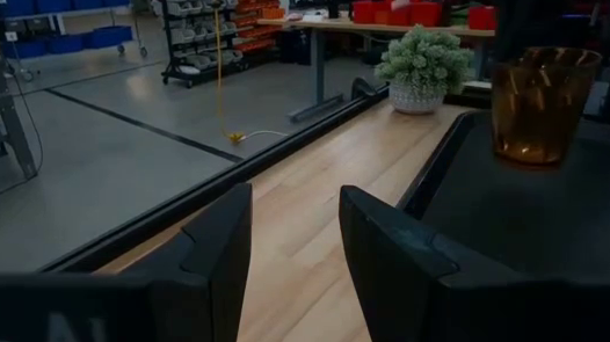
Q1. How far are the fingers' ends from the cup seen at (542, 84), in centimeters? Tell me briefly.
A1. The distance from the fingertips to the cup seen at (542, 84) is 38.3 cm.

